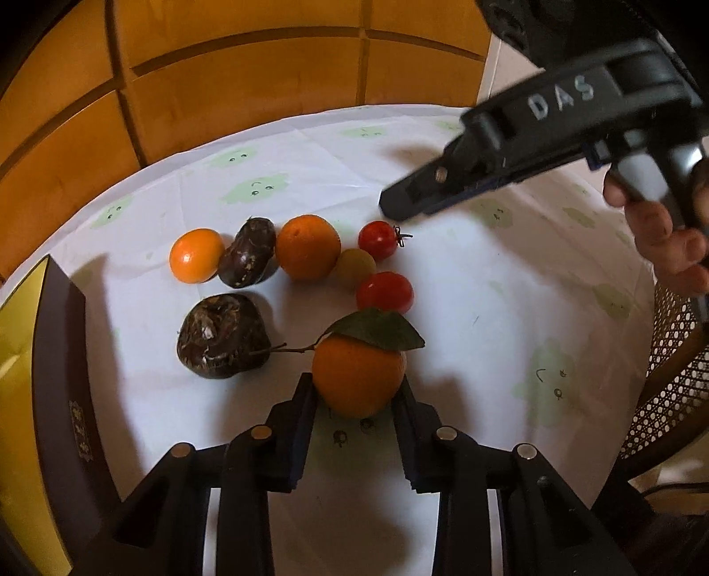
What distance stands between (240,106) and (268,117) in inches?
2.15

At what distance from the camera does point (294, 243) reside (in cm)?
14.7

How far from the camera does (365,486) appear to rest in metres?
0.103

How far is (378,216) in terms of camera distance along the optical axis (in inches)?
8.34

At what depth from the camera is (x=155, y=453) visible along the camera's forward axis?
0.098 m

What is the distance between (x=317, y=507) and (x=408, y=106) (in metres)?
0.610

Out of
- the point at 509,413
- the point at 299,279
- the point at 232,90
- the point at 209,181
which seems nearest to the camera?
the point at 509,413

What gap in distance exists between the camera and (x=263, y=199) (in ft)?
0.718

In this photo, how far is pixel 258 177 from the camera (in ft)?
0.793

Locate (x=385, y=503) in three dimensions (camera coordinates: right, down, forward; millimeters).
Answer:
(15, 87, 99)

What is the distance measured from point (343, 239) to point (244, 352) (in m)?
0.112

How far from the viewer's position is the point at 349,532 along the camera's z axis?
0.090 meters

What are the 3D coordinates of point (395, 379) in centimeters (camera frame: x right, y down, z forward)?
(1.6, 2.6, 10.0)

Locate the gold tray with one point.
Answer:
[18, 355]

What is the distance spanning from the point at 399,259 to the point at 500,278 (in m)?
0.079

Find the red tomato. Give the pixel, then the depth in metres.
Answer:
(384, 293), 0.141 metres

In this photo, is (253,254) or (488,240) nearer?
(253,254)

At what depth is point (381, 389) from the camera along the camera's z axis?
0.098m

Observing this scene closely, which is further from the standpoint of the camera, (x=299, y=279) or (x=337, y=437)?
(x=299, y=279)
